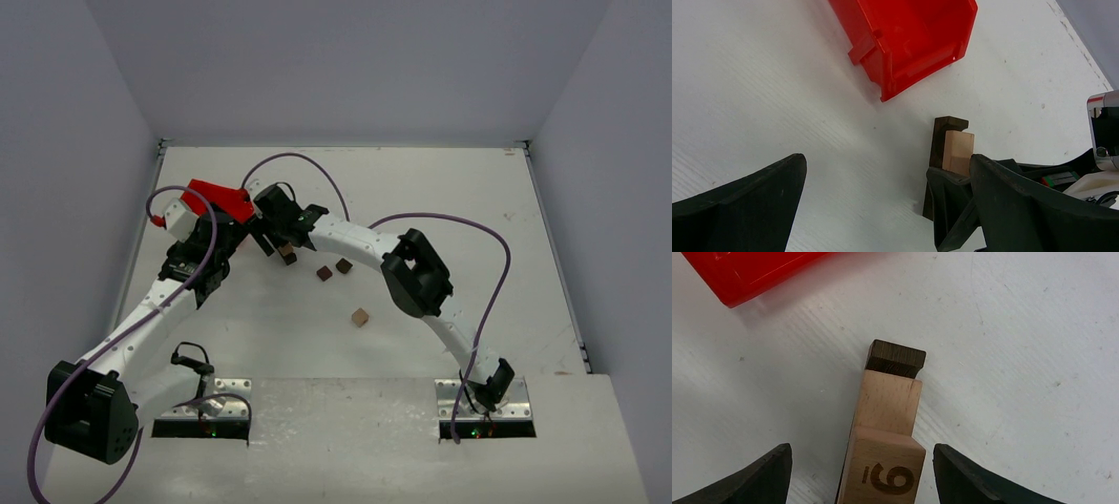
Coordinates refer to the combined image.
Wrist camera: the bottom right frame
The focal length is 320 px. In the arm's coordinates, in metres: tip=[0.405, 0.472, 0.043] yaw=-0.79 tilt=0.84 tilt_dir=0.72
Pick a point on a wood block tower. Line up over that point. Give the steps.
Wood block tower: pixel (881, 448)
Spot straight below the gripper: (865, 442)
Gap right in the picture ≈ 0.005 m
Gap up in the picture ≈ 0.001 m
Picture right, in the arm's axes = (cos(yaw), sin(yaw)) = (cos(-0.79), sin(-0.79)) = (0.704, -0.710)
Picture up, in the arm's axes = (-sin(yaw), cos(yaw)) = (0.710, 0.704)
Move = gap right * picture right + gap up * picture up = 0.005 * (0.704, -0.710) + 0.001 * (0.710, 0.704) = (0.004, -0.003) m
Goal = tip + move = (0.405, 0.472) + (0.004, -0.003) = (0.409, 0.469) m
Distance to move = sqrt(0.004^2 + (-0.003)^2) = 0.005 m
Lined up before moving (within 0.02 m)? 0.005 < 0.02, so yes
